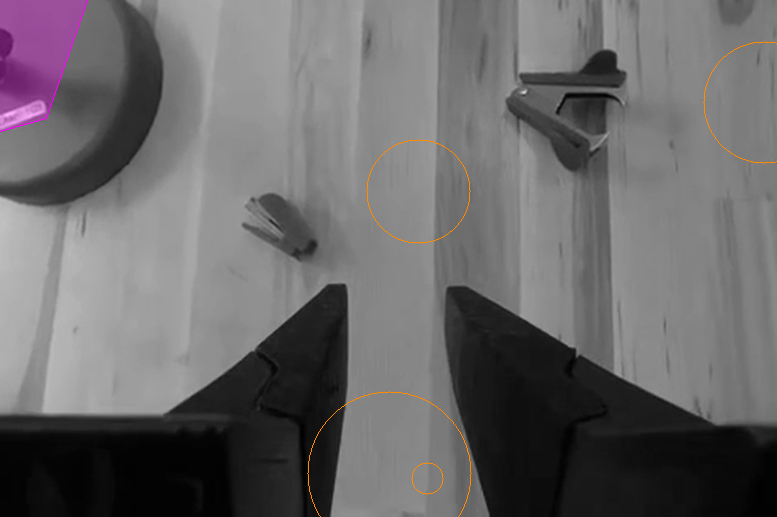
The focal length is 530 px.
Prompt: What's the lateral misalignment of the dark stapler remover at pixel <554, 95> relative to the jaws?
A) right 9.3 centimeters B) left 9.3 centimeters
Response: A

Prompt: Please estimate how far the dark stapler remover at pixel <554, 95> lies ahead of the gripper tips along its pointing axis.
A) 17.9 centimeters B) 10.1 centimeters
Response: A

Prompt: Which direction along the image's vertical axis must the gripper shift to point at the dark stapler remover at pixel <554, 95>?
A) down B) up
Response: B

